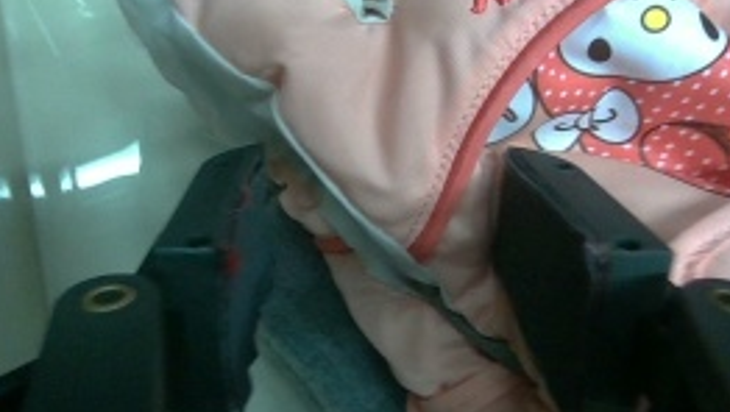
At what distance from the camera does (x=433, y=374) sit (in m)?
0.103

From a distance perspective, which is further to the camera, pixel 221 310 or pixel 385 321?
pixel 385 321

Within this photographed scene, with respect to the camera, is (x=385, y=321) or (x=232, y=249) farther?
(x=385, y=321)

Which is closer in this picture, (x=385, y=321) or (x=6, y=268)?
(x=385, y=321)

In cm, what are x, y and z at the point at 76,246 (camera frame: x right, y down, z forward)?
(-7.9, 1.1, 16.1)

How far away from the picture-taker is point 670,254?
0.067 meters

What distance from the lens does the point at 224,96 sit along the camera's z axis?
0.324 ft

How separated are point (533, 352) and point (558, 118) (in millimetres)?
34

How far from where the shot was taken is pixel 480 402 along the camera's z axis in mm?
100

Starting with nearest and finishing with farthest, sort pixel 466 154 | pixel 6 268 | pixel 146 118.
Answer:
pixel 466 154 < pixel 6 268 < pixel 146 118

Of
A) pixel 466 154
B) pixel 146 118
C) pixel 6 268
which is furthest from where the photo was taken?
pixel 146 118

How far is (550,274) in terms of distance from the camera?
3.02 inches

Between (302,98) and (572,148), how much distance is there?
4.1cm

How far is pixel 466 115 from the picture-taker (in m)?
0.088

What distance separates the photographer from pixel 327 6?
9.1cm

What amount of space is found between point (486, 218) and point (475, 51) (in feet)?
0.082

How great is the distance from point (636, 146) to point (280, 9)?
58 millimetres

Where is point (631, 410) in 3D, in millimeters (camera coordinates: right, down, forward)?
(31, 24, 74)

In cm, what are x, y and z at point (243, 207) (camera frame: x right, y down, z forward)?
(-1.7, 0.0, 8.4)

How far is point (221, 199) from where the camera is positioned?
0.083 metres

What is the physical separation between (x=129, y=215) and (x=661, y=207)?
0.443 ft

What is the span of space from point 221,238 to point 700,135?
0.075 meters

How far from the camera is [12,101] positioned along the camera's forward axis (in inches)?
6.45
